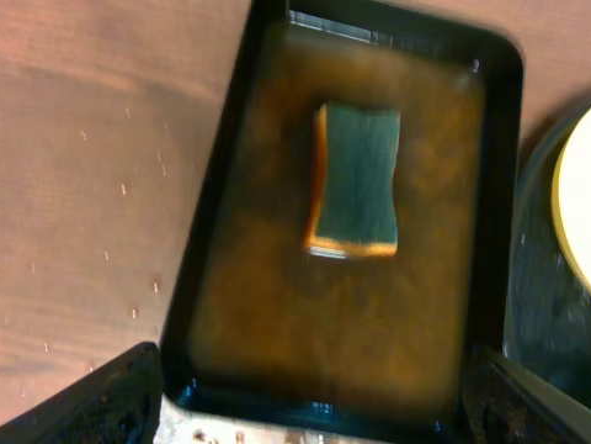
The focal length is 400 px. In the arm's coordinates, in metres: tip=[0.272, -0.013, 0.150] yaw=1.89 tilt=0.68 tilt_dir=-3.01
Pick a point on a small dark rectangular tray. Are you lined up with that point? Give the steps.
Small dark rectangular tray: pixel (437, 38)
Spot straight below the gripper: (272, 330)
Error right in the picture ≈ 0.109 m
Error up in the picture ≈ 0.200 m
Picture right, in the arm's axes = (cos(yaw), sin(yaw)) = (cos(1.89), sin(1.89)) = (-0.314, 0.949)
Picture up, in the arm's axes = (-sin(yaw), cos(yaw)) = (-0.949, -0.314)
Move = error right × picture right + error up × picture up = 0.109 × (-0.314, 0.949) + 0.200 × (-0.949, -0.314) = (-0.224, 0.041) m
Target = tip + move = (0.272, -0.013) + (-0.224, 0.041) = (0.048, 0.028) m
Distance to move = √((-0.224)² + 0.041²) = 0.228 m
Lined up (within 0.02 m)? 0.228 ≥ 0.02, so no
